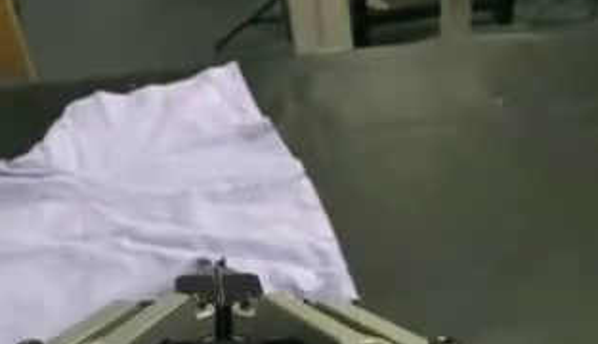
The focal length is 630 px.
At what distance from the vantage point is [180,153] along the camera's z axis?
0.43 m

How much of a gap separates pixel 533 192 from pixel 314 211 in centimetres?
11.9

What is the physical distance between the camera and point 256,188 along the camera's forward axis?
1.299ft

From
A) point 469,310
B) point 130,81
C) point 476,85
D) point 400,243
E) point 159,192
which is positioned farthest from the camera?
point 130,81

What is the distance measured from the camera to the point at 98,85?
53.4 cm

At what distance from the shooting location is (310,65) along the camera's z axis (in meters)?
0.52

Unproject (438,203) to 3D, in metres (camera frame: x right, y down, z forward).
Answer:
(0.076, 0.017, 0.372)

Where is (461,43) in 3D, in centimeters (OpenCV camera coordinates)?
(12.5, -10.3, 52.1)

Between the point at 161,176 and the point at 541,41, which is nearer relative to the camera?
the point at 161,176

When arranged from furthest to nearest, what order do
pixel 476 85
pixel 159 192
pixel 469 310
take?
pixel 476 85
pixel 159 192
pixel 469 310

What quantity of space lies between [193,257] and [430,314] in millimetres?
125

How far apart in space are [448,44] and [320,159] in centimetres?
17.5

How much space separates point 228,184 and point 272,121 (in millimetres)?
76

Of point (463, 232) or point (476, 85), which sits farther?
point (476, 85)

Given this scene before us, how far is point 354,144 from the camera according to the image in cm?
42.5

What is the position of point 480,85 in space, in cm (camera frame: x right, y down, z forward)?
(12.5, -6.2, 46.9)

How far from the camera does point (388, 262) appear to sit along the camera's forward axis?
0.34 m

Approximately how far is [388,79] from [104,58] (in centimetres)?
225.5

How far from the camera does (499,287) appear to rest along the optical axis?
1.055ft

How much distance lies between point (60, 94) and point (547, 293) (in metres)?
0.40

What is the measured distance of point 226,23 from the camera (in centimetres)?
264.7

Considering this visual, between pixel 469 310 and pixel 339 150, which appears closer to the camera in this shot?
pixel 469 310

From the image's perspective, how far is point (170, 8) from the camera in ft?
9.45
